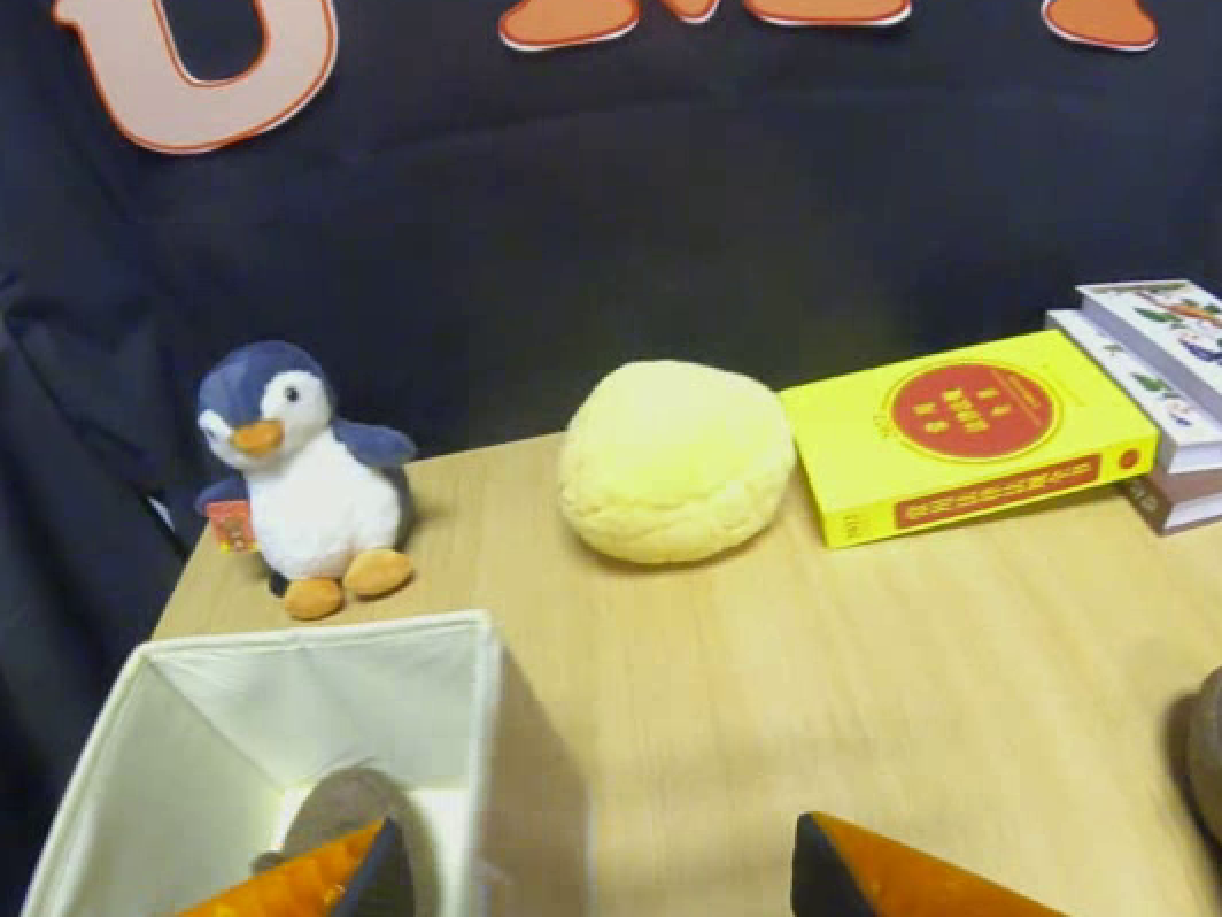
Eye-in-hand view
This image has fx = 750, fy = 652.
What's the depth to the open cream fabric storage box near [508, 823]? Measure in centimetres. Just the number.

25.7

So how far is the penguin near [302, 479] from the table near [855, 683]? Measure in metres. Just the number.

0.416

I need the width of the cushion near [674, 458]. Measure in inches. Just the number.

6.4

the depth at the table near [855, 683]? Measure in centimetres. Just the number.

42.9

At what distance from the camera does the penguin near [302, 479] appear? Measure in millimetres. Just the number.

528

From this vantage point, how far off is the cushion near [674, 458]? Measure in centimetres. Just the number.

47.8

